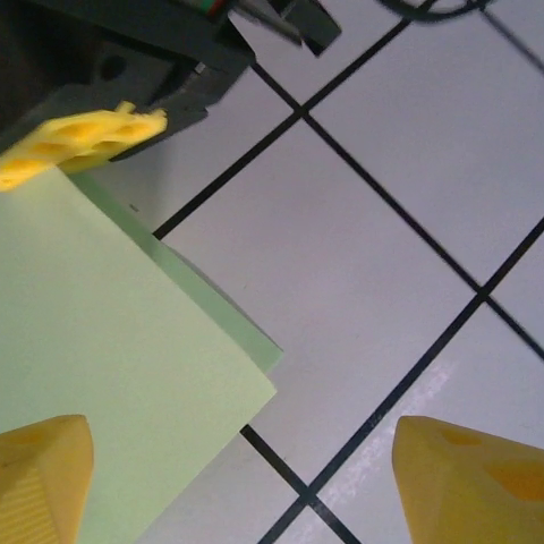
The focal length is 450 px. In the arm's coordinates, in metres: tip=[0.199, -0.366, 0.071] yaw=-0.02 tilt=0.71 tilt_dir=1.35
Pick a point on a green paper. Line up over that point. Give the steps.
Green paper: at (24, 312)
Where the gripper would land: (210, 416)
Error right in the image ≈ -0.064 m
Error up in the image ≈ 0.034 m
Image right, in the arm's axes = (cos(yaw), sin(yaw)) = (cos(-0.02), sin(-0.02)) = (1.000, -0.020)
Image up, in the arm's axes = (-sin(yaw), cos(yaw)) = (0.020, 1.000)
Move = error right × image right + error up × image up = -0.064 × (1.000, -0.020) + 0.034 × (0.020, 1.000) = (-0.063, 0.035) m
Target = tip + move = (0.199, -0.366) + (-0.063, 0.035) = (0.136, -0.331) m
Length of the move = √((-0.063)² + 0.035²) = 0.072 m
Already lined up (within 0.02 m)? 0.072 ≥ 0.02, so no
